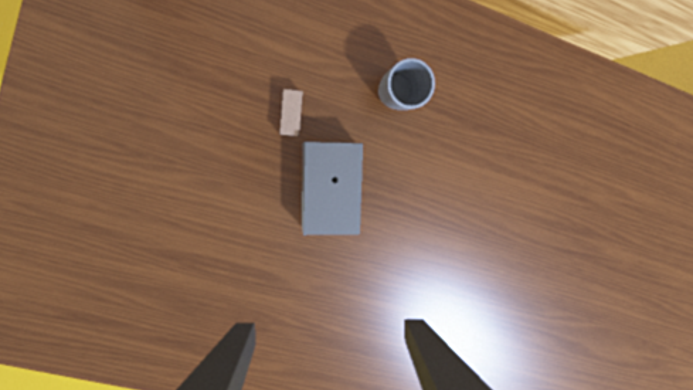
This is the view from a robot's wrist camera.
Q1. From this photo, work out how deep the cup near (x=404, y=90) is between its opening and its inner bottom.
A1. Approximately 5.3cm.

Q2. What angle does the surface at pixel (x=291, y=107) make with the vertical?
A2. Approximately 90°.

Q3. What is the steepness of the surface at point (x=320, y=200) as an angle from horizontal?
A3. Approximately 0°.

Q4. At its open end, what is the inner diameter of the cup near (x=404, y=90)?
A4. Approximately 4.7cm.

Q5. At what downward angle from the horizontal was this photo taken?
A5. Approximately 76°.

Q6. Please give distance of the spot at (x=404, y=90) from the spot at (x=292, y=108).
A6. Approximately 14.1cm.

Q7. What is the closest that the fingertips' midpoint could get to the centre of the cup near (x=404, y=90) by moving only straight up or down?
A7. Approximately 17.3cm.

